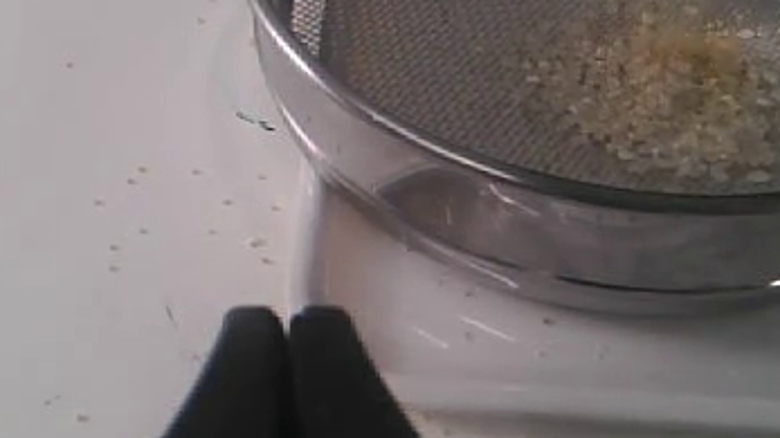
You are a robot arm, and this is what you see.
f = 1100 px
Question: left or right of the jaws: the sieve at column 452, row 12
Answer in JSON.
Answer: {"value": "right"}

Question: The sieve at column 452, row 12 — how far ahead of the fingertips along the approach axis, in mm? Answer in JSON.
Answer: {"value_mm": 234}

